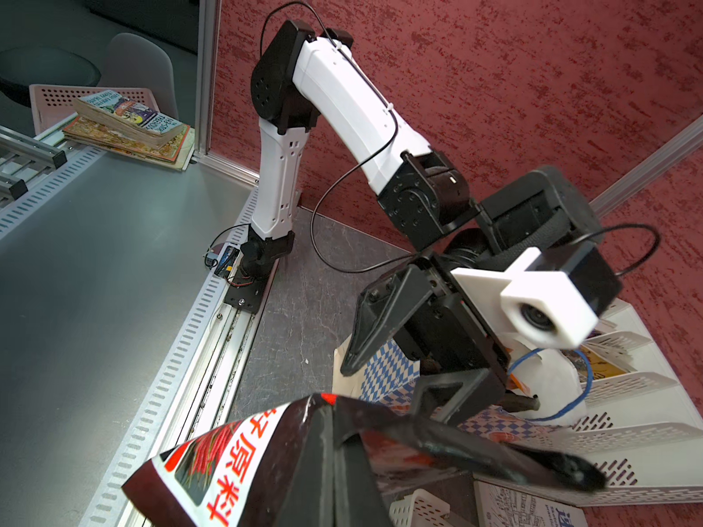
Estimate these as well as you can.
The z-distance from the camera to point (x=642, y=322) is 66.9 cm.
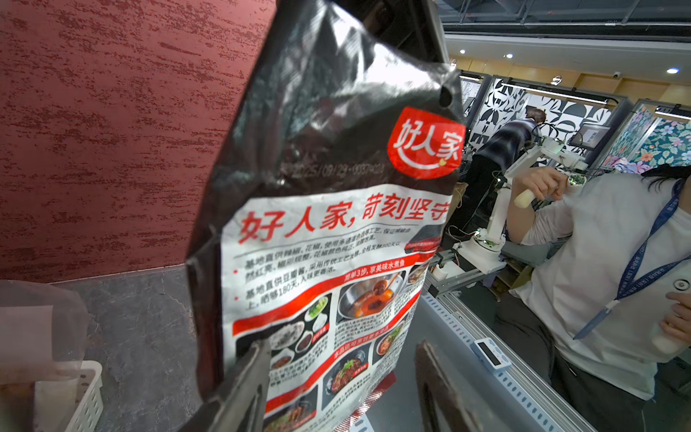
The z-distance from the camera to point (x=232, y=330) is 7.6 cm.
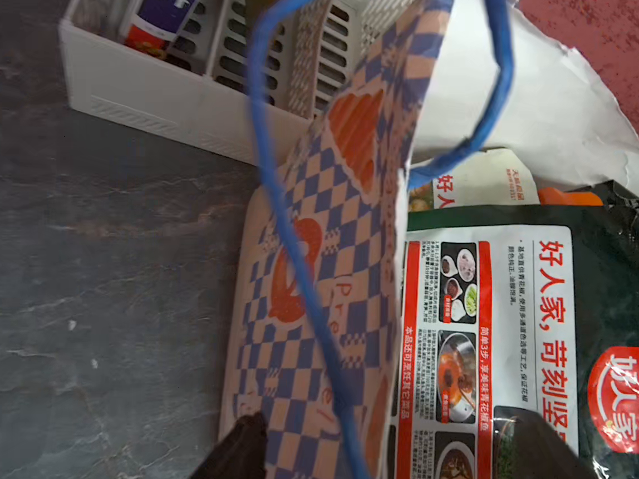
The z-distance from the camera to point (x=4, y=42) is 32.2 cm.
